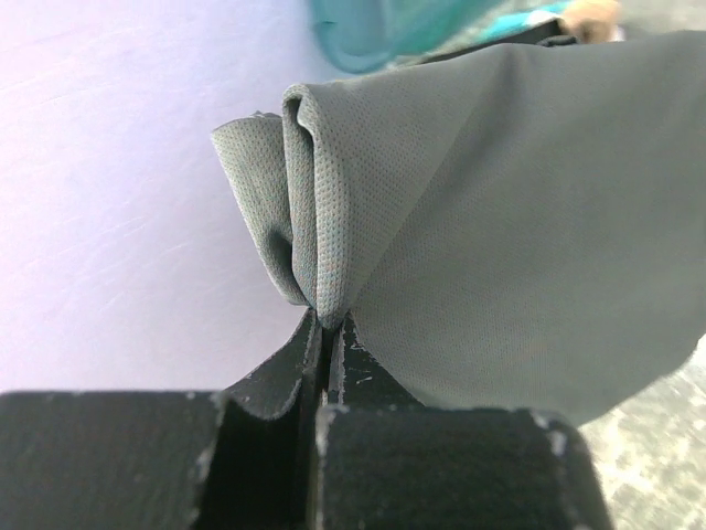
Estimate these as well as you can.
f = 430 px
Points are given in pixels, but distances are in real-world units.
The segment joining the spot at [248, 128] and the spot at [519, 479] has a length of 11.5 centimetres.
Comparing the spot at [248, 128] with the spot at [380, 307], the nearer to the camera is the spot at [248, 128].
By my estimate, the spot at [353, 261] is 12.0 centimetres from the camera.
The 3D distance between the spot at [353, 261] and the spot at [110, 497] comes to 9.5 centimetres.
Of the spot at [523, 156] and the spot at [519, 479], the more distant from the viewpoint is the spot at [523, 156].
